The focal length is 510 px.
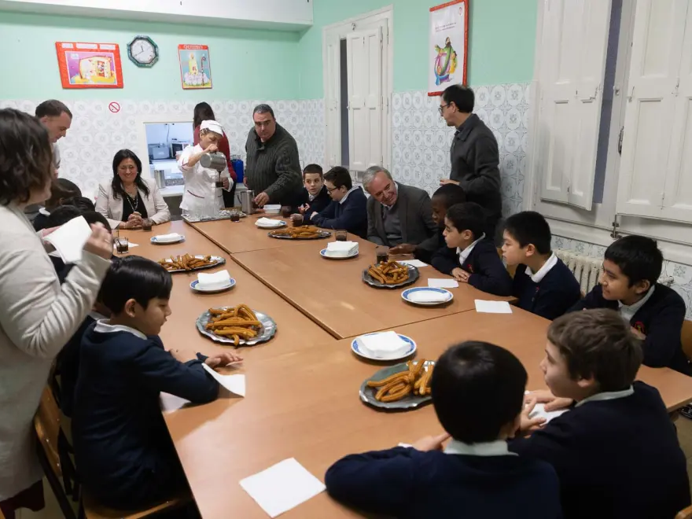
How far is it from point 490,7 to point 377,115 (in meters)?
1.70

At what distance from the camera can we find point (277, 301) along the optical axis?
2463 mm

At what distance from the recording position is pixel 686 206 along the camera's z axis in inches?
110

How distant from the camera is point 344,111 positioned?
619 centimetres

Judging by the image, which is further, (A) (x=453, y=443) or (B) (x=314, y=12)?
(B) (x=314, y=12)

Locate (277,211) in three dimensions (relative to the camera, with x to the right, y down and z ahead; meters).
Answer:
(-0.61, -0.43, 4.63)

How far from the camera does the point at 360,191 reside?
4132 millimetres

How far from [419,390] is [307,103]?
19.1 ft

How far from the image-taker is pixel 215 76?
6.31 m

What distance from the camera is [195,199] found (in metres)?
4.65

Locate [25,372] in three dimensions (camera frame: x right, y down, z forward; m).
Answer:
(-0.90, 0.32, 1.45)

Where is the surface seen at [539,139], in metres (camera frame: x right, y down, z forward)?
(1.36, -0.85, 3.61)

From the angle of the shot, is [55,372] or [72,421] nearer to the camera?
[72,421]

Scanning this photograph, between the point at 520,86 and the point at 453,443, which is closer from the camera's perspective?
the point at 453,443

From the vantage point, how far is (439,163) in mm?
4569

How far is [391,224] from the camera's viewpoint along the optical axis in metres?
3.80

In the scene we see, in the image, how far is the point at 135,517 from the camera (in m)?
1.51

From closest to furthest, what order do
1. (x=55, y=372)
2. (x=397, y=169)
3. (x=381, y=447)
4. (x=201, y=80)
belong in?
(x=381, y=447) → (x=55, y=372) → (x=397, y=169) → (x=201, y=80)

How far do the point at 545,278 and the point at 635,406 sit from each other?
1.30m

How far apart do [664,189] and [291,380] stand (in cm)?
245

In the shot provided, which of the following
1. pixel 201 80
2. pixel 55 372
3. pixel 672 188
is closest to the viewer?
pixel 55 372

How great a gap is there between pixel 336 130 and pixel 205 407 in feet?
16.8

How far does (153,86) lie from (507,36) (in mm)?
4112
